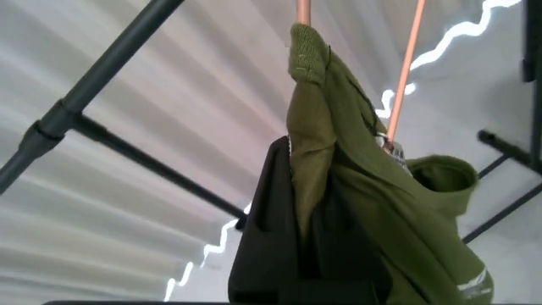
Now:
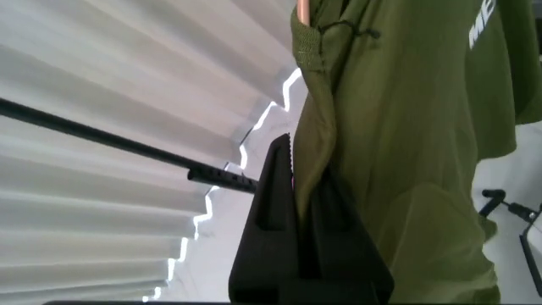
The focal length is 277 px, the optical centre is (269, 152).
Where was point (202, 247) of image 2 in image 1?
[205, 276]
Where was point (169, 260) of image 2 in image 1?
[170, 281]
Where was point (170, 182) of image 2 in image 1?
[194, 208]
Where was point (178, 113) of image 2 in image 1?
[221, 146]
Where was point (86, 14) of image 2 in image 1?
[171, 48]
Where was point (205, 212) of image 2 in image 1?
[218, 244]
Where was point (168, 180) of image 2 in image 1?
[193, 206]
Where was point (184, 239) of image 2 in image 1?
[190, 264]
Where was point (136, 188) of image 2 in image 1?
[163, 206]
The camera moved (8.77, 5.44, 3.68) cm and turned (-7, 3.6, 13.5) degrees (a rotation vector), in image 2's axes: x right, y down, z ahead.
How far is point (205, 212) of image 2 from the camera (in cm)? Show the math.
Match in image 1: (218, 244)
Lens distortion: small
With the camera's turn undone = (218, 244) rotated by (7, -3.6, -13.5) degrees = (221, 220)
Parallax in x = 221 - 205 = 16 px
Pixels from centre = 221 - 269 = -48 px
Depth = (focal length × move right - pixels from centre × move ahead) / parallax = (277 × 8.77 - (-48) × 3.68) / 16 = (2429.29 - (-176.64)) / 16 = 2605.93 / 16 = 162.9 cm
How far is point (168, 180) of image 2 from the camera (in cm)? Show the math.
Match in image 1: (193, 206)
Lens distortion: small
With the camera's turn undone = (193, 206) rotated by (7, -3.6, -13.5) degrees = (187, 191)
Parallax in x = 187 - 168 = 19 px
Pixels from centre = 187 - 269 = -82 px
Depth = (focal length × move right - pixels from centre × move ahead) / parallax = (277 × 8.77 - (-82) × 3.68) / 19 = (2429.29 - (-301.76)) / 19 = 2731.05 / 19 = 143.7 cm
